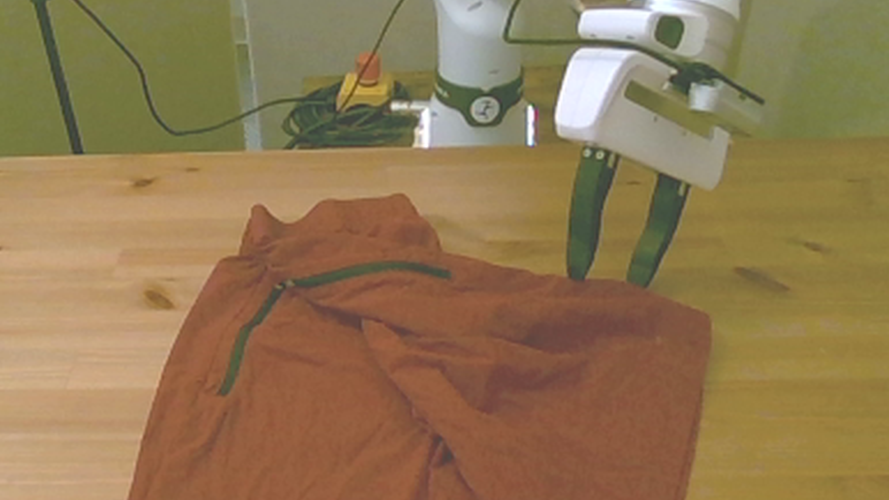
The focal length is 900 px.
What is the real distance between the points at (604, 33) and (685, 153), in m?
0.132
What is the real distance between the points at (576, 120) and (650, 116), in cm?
7.3
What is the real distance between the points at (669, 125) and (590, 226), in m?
0.105
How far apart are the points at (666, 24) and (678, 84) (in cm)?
5.7
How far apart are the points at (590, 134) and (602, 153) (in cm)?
2.9
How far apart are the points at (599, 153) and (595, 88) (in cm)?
5.3
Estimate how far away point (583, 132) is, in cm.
65.2
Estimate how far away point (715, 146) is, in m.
0.750
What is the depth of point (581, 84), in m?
0.657
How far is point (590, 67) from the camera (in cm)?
65.6
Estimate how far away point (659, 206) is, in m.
0.745
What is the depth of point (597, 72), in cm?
65.0
